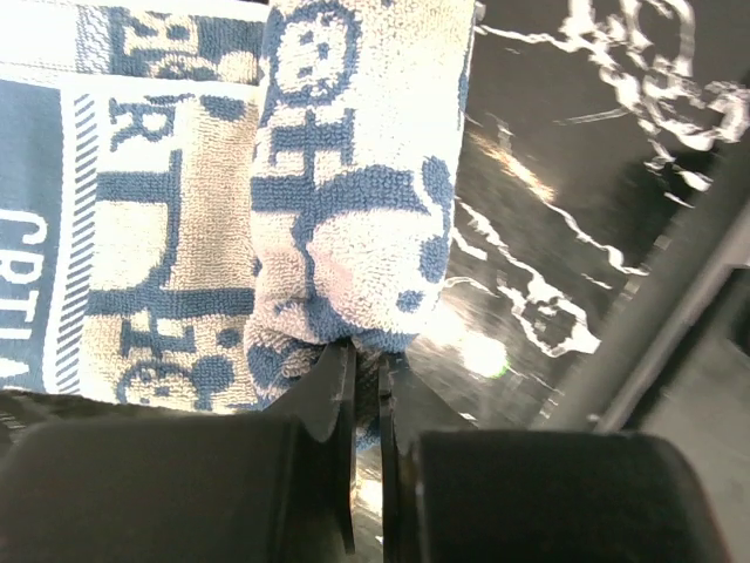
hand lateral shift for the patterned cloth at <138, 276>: Left: 8 centimetres.
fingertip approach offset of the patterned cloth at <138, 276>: 2 centimetres.
